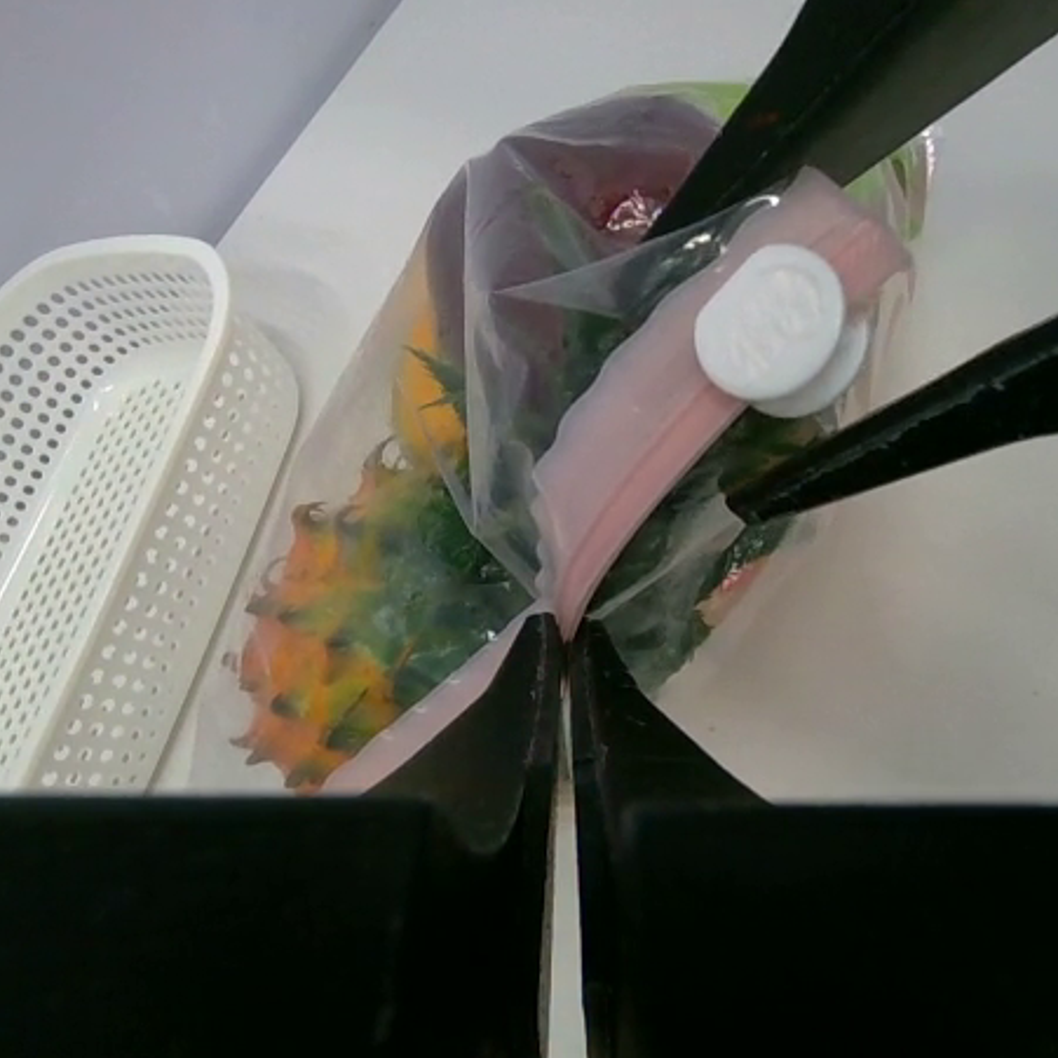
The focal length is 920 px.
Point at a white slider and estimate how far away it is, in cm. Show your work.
Pixel: (770, 329)
Endpoints: (730, 395), (838, 278)
Size in the image = √((838 - 730)² + (395 - 278)²) = 159 px
True size ≈ 1.5 cm
Depth = focal length × true size / size in the image = 920 × 1.5 / 159 = 8.7 cm
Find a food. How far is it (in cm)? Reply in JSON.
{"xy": [336, 634], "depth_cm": 18.6}
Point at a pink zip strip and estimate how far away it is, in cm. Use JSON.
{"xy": [641, 435], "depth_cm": 10.3}
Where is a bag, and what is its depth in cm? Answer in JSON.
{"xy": [512, 306], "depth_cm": 13.5}
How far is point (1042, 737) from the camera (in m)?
0.29
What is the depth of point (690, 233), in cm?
10.5
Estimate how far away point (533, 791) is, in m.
0.08
